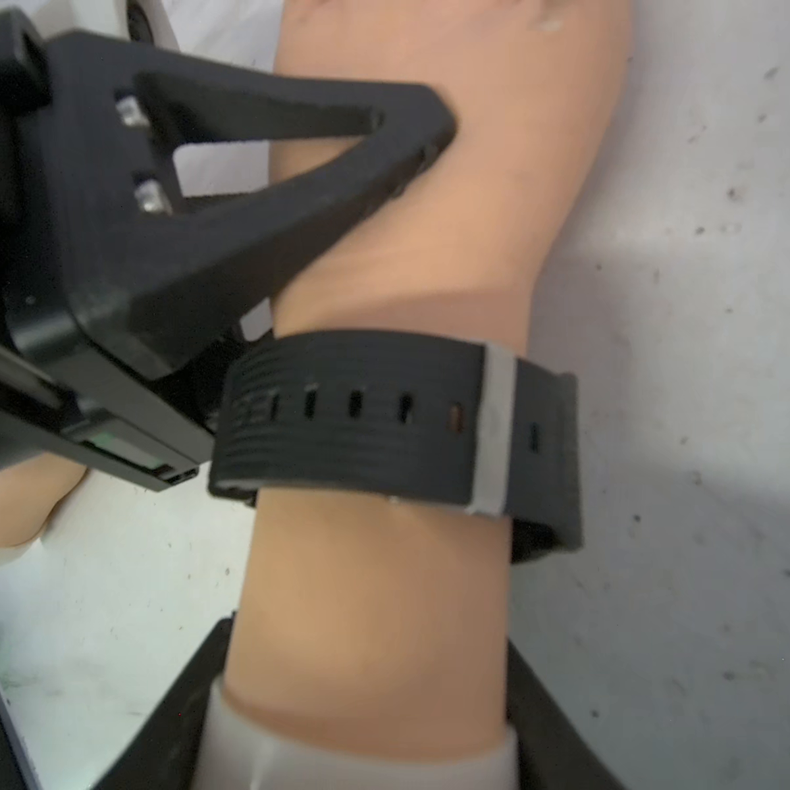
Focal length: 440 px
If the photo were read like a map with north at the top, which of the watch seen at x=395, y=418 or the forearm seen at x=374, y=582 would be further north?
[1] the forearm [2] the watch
[2] the watch
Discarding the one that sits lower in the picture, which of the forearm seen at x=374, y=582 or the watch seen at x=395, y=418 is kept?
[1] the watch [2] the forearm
[1] the watch
